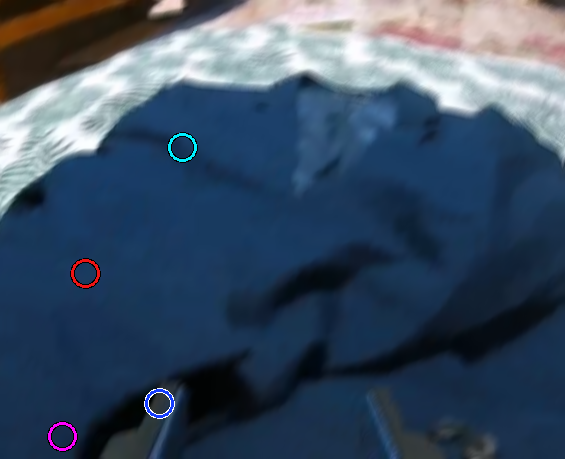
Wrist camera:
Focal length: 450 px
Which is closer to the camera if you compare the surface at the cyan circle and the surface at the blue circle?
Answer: surface at the blue circle
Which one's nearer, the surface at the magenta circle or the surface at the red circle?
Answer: surface at the magenta circle
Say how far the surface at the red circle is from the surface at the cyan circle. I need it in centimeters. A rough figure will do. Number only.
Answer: 16
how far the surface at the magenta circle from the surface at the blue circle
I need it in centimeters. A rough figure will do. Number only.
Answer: 9
